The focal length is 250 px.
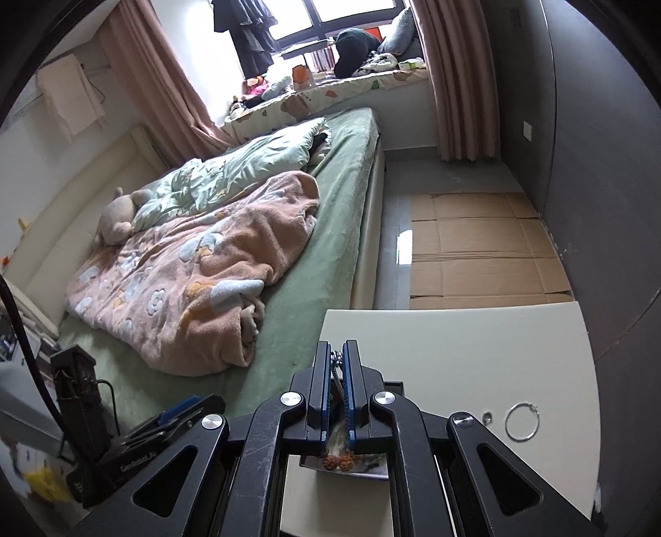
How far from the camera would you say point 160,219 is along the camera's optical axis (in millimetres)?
948

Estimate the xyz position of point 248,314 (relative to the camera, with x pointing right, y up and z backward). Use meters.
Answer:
(-0.144, -0.050, -0.411)

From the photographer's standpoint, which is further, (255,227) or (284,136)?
(284,136)

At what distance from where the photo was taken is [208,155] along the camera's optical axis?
1.667 metres

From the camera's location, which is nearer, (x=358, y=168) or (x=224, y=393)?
(x=224, y=393)

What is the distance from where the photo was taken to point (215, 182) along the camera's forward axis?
0.890 meters

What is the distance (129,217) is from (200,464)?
1.578 metres

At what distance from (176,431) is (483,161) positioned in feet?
6.106

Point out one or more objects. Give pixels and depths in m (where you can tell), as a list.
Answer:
- small ring [488,416]
- silver chain [337,364]
- box [351,464]: 0.233 m
- thin silver hoop [522,422]

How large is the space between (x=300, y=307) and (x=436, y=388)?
0.269 meters

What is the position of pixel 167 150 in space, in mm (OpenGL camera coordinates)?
(-1463, 1175, -1659)

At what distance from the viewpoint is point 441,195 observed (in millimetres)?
1237

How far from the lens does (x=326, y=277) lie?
491 millimetres

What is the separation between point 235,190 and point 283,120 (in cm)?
105.5

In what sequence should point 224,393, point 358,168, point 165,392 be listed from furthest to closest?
point 358,168
point 165,392
point 224,393

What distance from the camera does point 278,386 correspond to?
366 mm

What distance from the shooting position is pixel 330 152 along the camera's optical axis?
0.869 m

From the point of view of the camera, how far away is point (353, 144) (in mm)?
901
